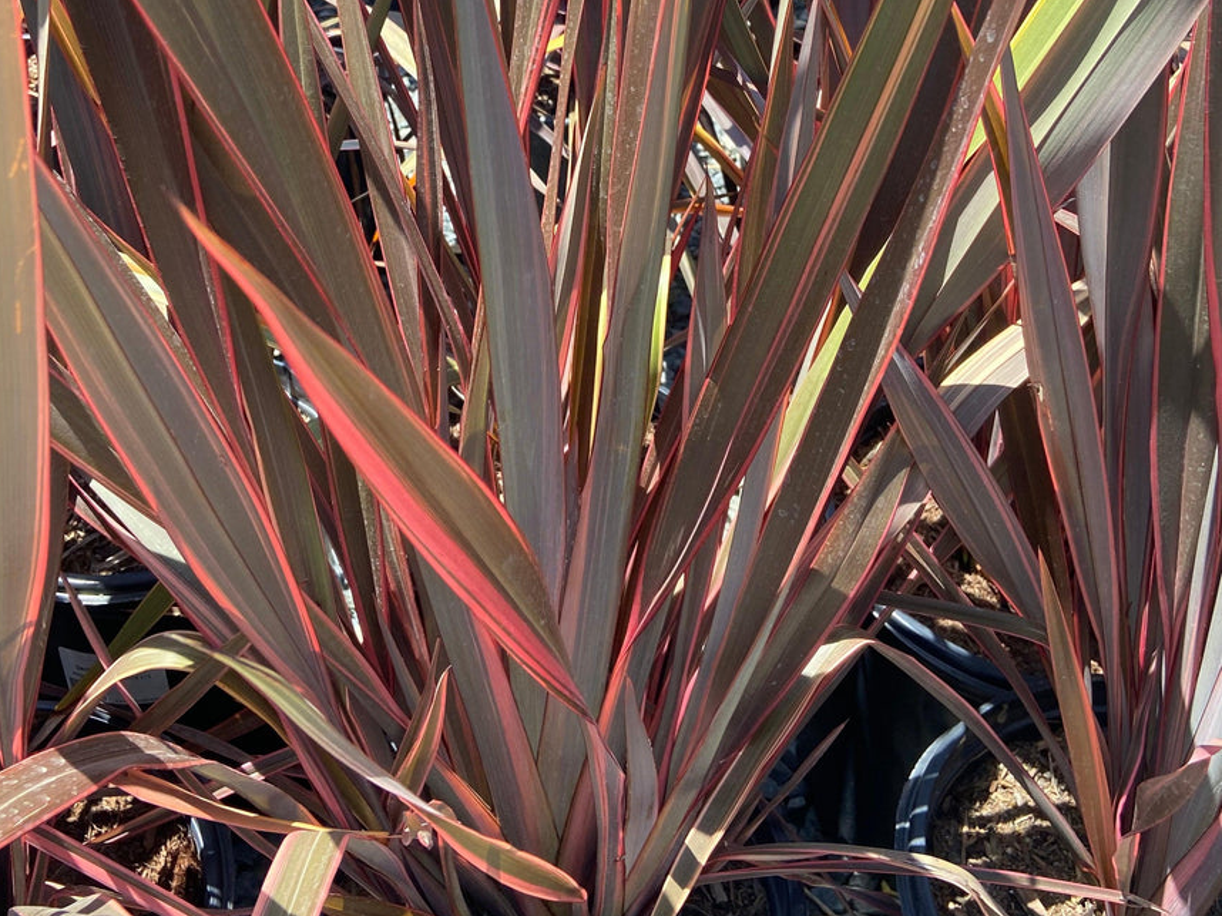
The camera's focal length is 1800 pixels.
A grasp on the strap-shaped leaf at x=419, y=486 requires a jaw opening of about 45 millimetres.
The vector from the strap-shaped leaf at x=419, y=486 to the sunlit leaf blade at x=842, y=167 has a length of 305 millimetres.
